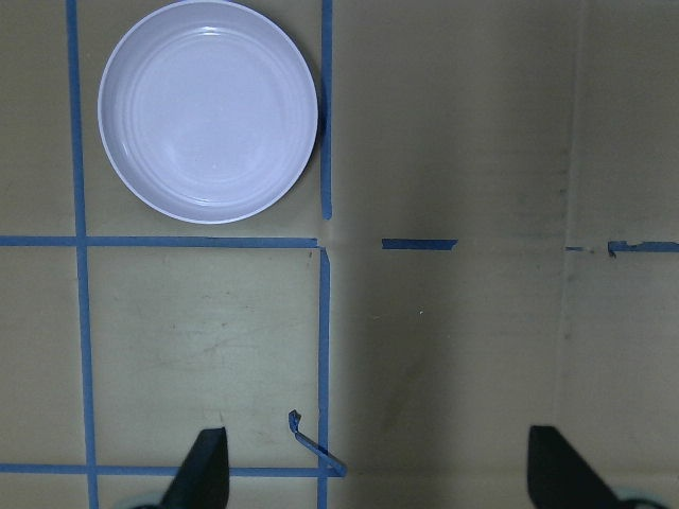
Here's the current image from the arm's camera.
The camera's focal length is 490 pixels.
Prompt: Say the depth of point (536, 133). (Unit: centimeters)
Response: 47.2 cm

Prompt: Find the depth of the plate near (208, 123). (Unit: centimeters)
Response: 46.6 cm

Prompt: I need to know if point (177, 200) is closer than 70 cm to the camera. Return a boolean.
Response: true

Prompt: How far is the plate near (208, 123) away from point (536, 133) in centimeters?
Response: 31.4 cm

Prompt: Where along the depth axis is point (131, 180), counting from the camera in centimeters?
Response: 46.1 cm

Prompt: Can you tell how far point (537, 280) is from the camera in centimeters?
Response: 48.8 cm

